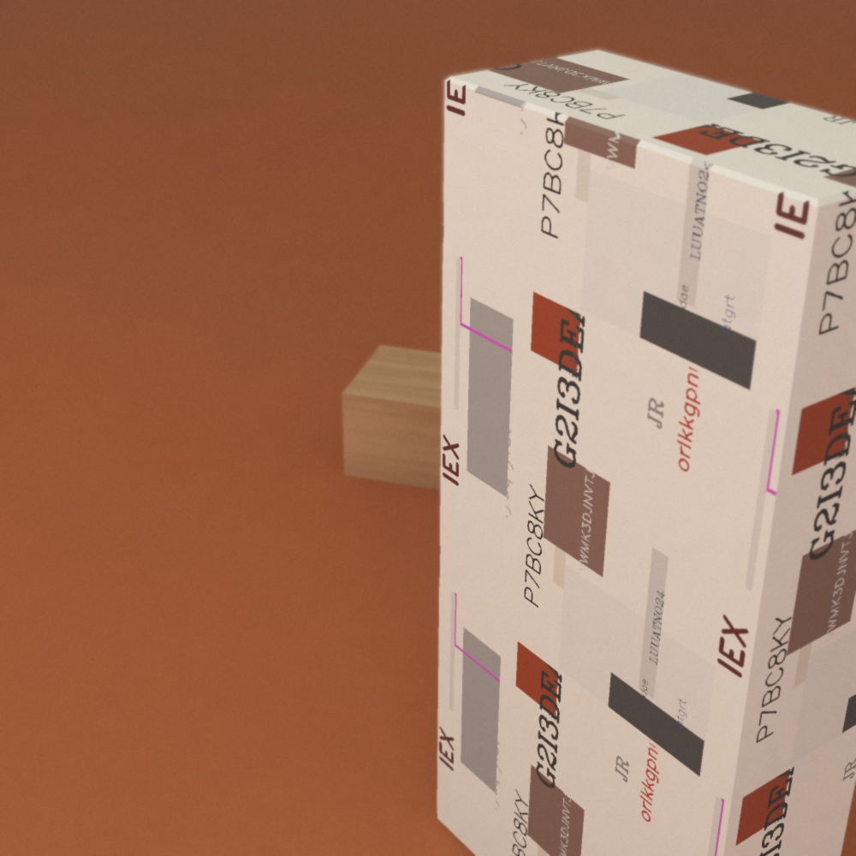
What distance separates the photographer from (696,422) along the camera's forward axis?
227 mm

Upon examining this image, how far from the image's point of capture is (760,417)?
0.214m

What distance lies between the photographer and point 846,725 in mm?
263

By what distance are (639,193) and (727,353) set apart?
3.0 centimetres

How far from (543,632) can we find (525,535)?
21mm

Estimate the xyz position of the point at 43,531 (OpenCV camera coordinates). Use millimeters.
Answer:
(-129, 35, 461)

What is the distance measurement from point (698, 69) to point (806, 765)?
0.846 metres

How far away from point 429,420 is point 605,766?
213 mm

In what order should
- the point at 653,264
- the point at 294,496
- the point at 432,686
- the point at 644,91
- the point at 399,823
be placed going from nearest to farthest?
the point at 653,264 < the point at 644,91 < the point at 399,823 < the point at 432,686 < the point at 294,496

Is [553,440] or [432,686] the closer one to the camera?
[553,440]

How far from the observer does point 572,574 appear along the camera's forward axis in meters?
0.267

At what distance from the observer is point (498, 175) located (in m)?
0.251

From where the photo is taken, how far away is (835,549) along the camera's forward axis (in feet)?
0.769

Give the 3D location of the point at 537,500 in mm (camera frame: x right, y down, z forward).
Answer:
(21, 14, 270)

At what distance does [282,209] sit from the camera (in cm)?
74.7

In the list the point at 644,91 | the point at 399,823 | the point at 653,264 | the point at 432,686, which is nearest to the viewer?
the point at 653,264

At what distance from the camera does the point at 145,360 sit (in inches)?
22.74

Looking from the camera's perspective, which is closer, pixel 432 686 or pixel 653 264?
pixel 653 264

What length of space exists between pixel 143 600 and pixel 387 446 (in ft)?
0.345

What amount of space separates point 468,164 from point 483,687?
0.389 ft

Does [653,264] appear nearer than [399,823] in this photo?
Yes

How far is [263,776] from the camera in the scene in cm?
35.7

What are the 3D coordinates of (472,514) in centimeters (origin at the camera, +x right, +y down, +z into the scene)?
(0.9, 1.8, 29.0)
